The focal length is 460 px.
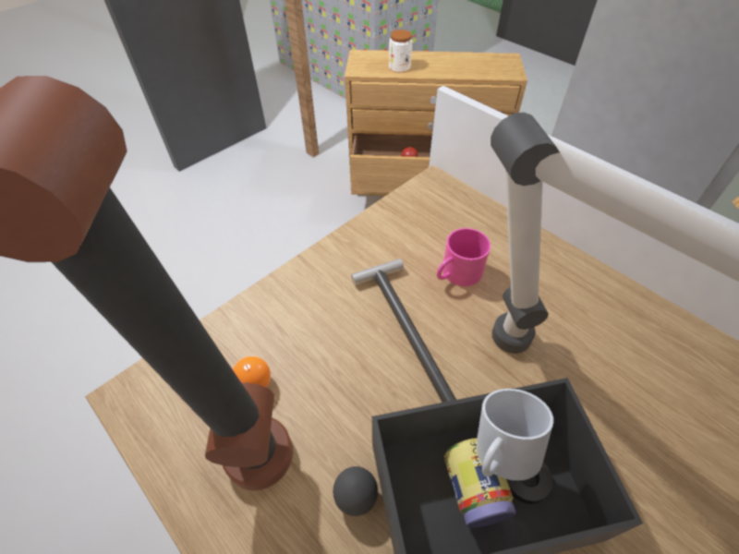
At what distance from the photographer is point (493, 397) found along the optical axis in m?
0.648

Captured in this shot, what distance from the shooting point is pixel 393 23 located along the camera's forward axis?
2.184m

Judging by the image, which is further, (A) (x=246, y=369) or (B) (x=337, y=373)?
(B) (x=337, y=373)

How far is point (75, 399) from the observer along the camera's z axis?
1448 millimetres

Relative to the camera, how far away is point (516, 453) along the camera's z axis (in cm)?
58.7

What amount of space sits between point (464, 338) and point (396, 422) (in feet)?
0.860

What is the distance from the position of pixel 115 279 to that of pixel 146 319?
0.054 meters

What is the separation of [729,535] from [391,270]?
67.6 cm

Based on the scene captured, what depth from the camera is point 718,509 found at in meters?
0.678

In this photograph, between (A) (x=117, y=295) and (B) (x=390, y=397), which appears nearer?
(A) (x=117, y=295)

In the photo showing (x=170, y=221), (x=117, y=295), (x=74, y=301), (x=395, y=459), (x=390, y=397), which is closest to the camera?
(x=117, y=295)

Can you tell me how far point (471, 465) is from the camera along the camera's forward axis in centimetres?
64.7

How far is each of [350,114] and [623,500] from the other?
152.5 cm

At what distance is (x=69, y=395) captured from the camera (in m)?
1.456

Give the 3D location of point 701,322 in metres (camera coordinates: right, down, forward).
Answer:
(0.644, 0.089, 0.886)

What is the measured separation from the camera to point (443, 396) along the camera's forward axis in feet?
2.530

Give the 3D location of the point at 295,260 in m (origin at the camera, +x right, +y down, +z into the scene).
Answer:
(-0.162, -0.035, 0.998)
